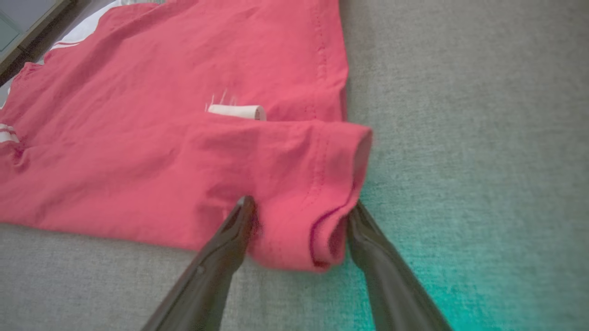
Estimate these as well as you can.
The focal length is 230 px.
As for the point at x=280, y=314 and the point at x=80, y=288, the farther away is the point at x=80, y=288.
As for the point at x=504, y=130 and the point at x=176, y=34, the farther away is the point at x=176, y=34.
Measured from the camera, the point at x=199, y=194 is 10.7 centimeters away.
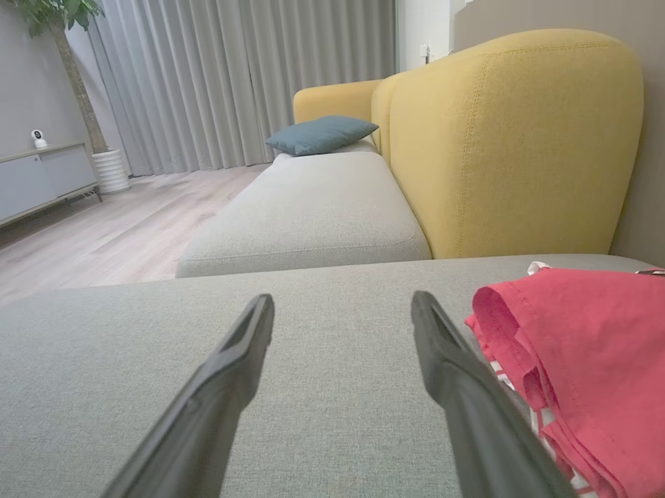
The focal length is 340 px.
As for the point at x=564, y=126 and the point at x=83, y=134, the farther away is the point at x=83, y=134.
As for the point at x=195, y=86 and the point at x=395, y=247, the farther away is the point at x=195, y=86.
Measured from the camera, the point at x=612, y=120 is 52.4 centimeters away.
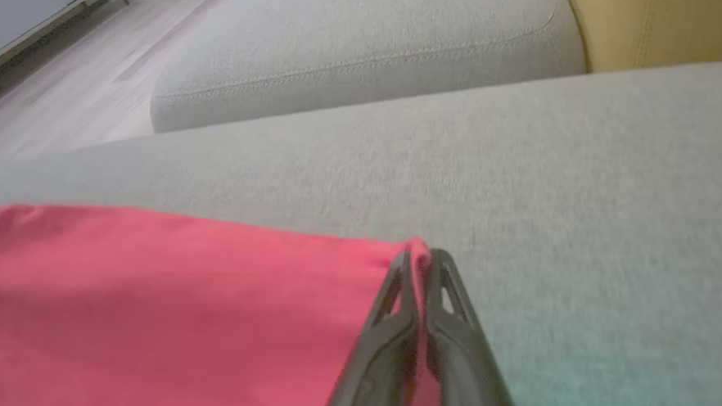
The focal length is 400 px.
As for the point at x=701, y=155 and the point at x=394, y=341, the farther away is the point at x=701, y=155.
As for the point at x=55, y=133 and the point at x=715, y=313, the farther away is the point at x=55, y=133.
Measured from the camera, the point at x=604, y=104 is 22.6 centimeters away.
